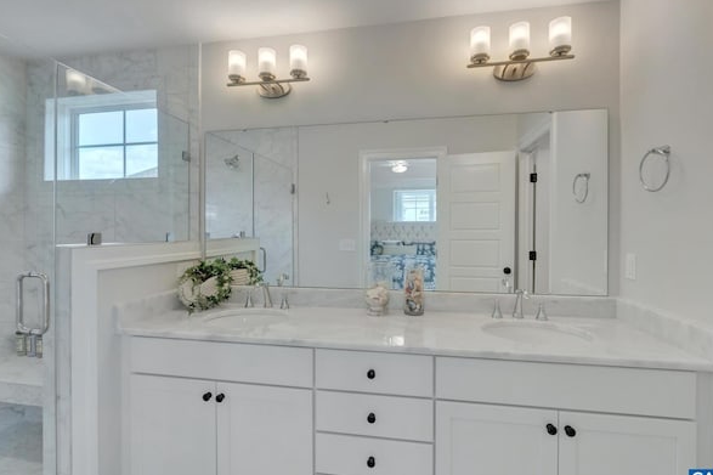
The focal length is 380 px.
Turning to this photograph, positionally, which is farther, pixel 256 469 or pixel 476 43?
pixel 476 43

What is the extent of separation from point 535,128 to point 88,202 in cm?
248

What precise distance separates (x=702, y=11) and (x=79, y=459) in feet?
9.43

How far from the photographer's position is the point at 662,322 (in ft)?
4.72

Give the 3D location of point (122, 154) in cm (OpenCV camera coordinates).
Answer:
(-141, -50, 228)

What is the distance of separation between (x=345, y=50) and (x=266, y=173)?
0.82 meters

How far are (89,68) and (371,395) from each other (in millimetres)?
2635

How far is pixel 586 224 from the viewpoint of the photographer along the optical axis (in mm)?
1856

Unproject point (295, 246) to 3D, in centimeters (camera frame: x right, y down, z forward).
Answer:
(-35, 5, 216)

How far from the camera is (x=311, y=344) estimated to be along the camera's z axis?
1.48 meters

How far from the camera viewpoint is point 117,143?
2286 millimetres

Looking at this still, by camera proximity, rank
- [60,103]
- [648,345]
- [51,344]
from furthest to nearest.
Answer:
[60,103] → [51,344] → [648,345]

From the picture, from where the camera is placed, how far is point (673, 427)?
1.22m

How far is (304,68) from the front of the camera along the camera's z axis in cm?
206

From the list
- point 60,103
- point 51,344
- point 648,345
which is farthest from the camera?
point 60,103

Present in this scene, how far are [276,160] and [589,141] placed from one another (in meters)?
1.65

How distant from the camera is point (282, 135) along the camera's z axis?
219cm

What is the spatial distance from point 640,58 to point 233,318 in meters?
2.28

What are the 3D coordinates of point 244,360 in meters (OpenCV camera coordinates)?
(-0.46, 0.51, 1.56)

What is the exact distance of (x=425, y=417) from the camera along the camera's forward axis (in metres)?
1.40

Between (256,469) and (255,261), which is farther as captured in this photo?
(255,261)

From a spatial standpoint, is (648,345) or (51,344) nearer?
(648,345)

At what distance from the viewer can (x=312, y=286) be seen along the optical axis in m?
2.14
